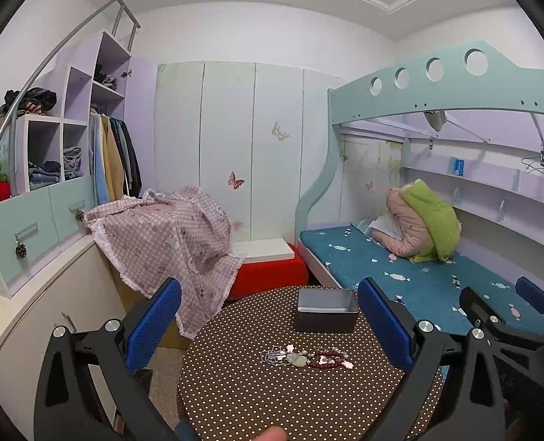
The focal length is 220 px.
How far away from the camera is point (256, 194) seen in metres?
1.704

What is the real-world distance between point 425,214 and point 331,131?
989 mm

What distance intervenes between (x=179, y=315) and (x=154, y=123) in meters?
1.331

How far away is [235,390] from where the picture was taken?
0.307 m

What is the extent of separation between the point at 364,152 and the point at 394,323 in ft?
6.561

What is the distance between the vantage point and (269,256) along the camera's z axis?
5.062ft

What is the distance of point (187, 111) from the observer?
139.0cm

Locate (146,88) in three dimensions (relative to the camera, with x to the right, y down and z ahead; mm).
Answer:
(-920, -965, 1188)

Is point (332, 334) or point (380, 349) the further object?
point (332, 334)

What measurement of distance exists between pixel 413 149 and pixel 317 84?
1144mm

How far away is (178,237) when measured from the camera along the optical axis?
2.956 feet

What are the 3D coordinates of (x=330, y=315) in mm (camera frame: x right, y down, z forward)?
(130, 212, 440)

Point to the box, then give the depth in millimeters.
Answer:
(326, 309), 449 millimeters

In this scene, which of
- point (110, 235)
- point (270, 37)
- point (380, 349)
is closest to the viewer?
point (380, 349)

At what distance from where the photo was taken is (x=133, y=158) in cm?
123.1

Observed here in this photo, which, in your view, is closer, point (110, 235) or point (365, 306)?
point (365, 306)

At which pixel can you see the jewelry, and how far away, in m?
[303,356], 0.385 m

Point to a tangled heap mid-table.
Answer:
(269,409)

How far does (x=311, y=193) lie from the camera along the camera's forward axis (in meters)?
1.786

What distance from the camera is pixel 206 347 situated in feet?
1.334
